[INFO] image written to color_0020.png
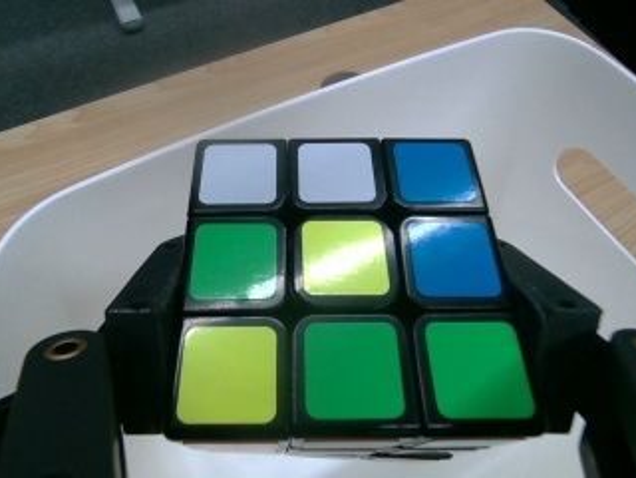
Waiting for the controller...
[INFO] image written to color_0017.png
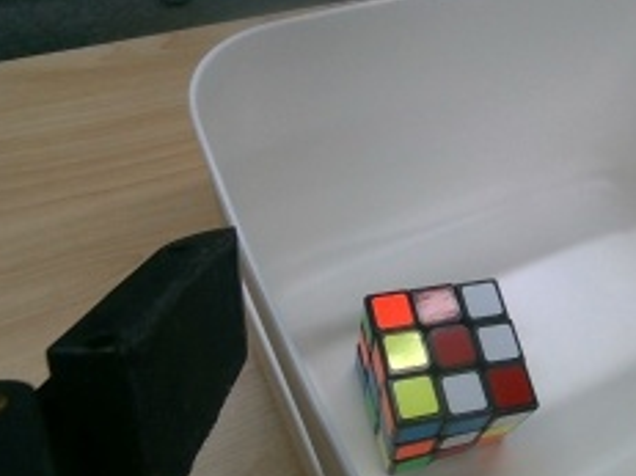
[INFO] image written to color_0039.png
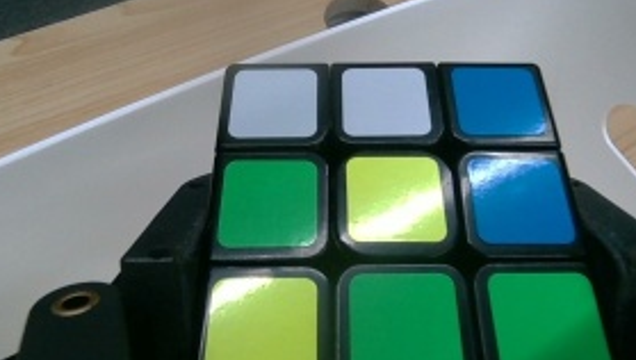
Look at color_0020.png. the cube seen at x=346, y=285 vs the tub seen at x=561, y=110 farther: the tub
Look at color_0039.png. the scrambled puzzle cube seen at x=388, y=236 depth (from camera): 77 millimeters
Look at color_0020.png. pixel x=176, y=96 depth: 360 millimeters
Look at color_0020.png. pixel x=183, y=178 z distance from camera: 165 millimeters
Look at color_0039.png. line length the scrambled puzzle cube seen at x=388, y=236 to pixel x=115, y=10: 332 millimeters
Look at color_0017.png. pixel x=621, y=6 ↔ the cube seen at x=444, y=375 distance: 184 millimeters
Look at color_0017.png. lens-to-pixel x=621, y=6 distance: 253 millimeters
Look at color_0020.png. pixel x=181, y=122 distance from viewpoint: 348 millimeters
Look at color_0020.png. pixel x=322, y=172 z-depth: 92 millimeters
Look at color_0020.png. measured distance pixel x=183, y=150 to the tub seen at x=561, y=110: 178 millimeters
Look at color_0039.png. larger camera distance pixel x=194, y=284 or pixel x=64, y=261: pixel x=64, y=261
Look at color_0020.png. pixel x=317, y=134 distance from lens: 186 millimeters
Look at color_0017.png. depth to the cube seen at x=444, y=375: 220 millimeters
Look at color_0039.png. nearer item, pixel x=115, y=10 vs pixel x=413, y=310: pixel x=413, y=310
